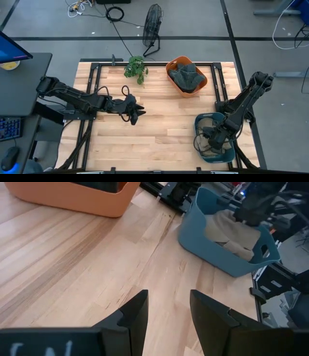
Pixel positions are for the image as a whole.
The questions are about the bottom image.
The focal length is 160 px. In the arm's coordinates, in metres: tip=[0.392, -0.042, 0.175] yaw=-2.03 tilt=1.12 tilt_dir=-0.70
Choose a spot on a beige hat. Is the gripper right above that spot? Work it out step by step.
Beige hat: at (231, 232)
Spot straight below the gripper: (111, 354)
Gap right in the picture ≈ 0.236 m
Gap up in the picture ≈ 0.284 m
Picture right, in the arm's axes = (cos(yaw), sin(yaw)) = (cos(-2.03), sin(-2.03)) = (-0.443, -0.896)
Picture up, in the arm's axes = (-sin(yaw), cos(yaw)) = (0.896, -0.443)
Move = gap right × picture right + gap up × picture up = 0.236 × (-0.443, -0.896) + 0.284 × (0.896, -0.443) = (0.150, -0.337) m
Goal = tip + move = (0.392, -0.042) + (0.150, -0.337) = (0.542, -0.379) m
Distance to move = √(0.150² + (-0.337)²) = 0.369 m
Lined up (within 0.02 m)? 0.369 ≥ 0.02, so no
